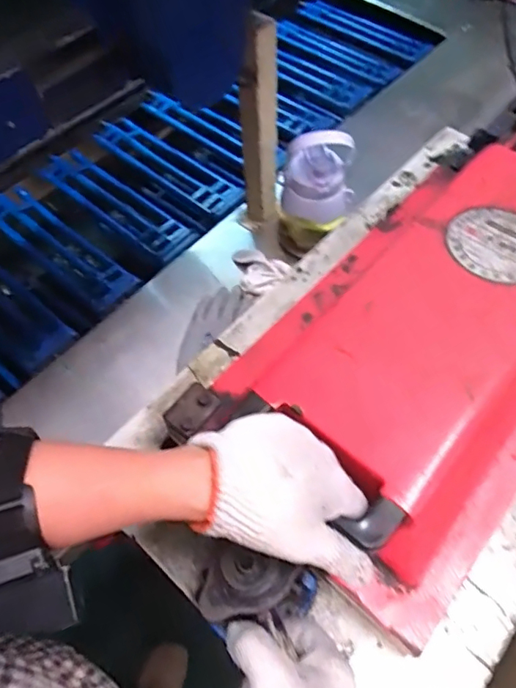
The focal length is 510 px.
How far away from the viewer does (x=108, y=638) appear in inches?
43.83

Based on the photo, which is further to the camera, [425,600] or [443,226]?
[443,226]

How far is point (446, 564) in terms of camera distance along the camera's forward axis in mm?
431

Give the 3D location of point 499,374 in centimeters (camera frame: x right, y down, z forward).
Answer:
(20.2, 2.5, 42.6)

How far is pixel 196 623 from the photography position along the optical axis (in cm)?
115.7

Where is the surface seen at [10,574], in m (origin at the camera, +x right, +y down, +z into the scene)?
(-0.141, 0.131, 0.296)

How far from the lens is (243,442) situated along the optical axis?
360mm

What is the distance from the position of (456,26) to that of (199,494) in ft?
4.418

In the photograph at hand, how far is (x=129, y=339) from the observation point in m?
0.776

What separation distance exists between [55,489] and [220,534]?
10.6cm

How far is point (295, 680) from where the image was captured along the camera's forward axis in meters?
0.348

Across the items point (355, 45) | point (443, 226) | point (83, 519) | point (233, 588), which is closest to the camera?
point (83, 519)

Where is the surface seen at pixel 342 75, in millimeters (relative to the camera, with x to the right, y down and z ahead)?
(195, -620, 1139)

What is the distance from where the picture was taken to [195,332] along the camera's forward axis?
30.30 inches

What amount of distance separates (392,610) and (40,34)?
612 millimetres

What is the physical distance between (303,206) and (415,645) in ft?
1.859

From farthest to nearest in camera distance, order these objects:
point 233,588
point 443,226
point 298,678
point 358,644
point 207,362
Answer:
point 207,362 → point 443,226 → point 358,644 → point 233,588 → point 298,678

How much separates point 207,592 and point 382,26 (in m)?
1.354

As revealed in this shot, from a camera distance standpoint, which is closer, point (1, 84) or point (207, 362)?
point (1, 84)

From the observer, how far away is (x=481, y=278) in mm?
473

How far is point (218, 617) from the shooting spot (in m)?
0.398

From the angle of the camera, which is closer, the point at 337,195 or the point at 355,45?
the point at 337,195

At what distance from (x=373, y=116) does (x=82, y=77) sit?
2.242 feet
